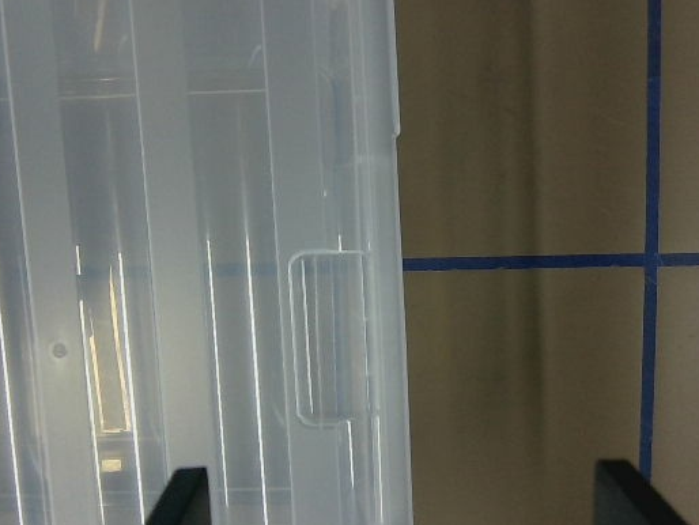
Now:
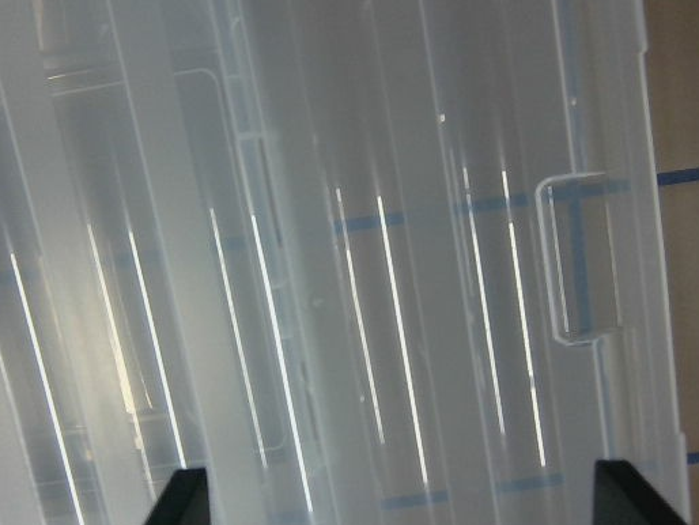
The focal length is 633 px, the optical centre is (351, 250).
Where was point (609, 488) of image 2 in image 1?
on the gripper
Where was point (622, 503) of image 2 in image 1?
on the gripper
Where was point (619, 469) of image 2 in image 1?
on the gripper
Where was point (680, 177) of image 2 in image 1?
out of view
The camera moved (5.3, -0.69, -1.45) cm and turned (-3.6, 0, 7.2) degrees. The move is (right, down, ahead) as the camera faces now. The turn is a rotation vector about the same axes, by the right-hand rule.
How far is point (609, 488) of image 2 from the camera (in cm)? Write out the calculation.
Same point in image 1: it moves with the camera, so can't triangulate
Depth by eye ~ 13.6 cm
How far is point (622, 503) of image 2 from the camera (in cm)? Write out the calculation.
Same point in image 1: it moves with the camera, so can't triangulate
Depth by eye ~ 12.9 cm
